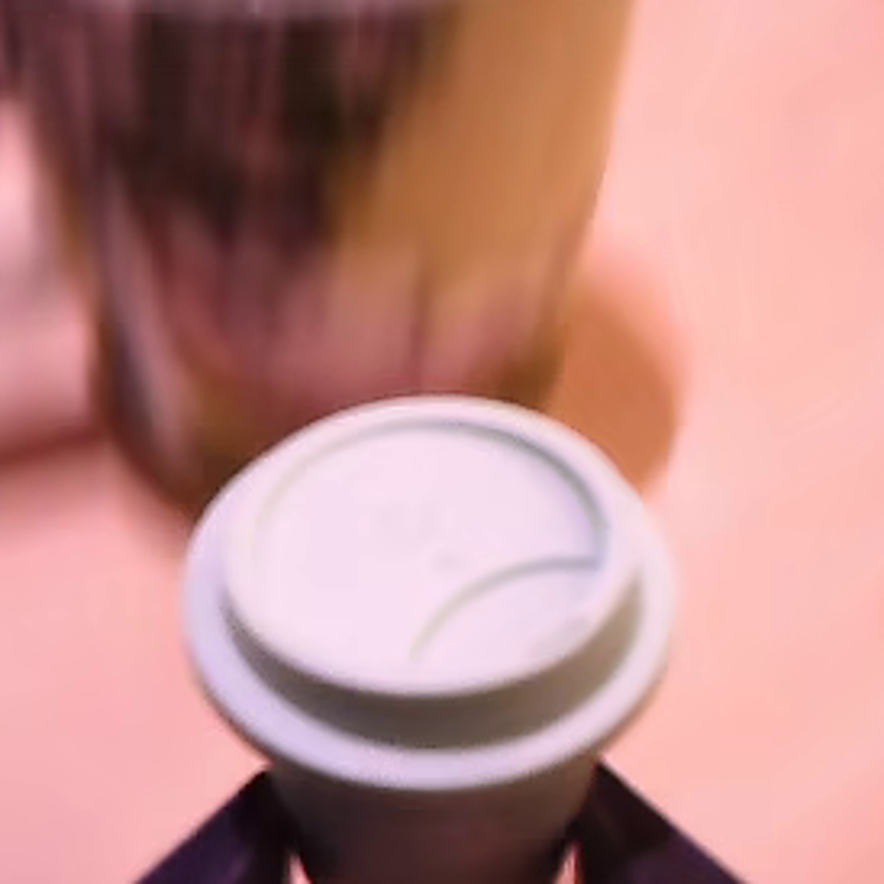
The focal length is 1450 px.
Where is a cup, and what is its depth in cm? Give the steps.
Location: (433, 588)
Opposite edges: (325, 421), (563, 847)
Span in pixels = √((563 − 325)² + (847 − 421)²) = 488 px
Real span ≈ 3.7 cm
Distance from the camera = focal length × real span / span in pixels = 1450 × 3.7 / 488 = 11.0 cm
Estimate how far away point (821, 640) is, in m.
0.176
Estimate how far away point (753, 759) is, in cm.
16.5
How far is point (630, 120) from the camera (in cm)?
25.5
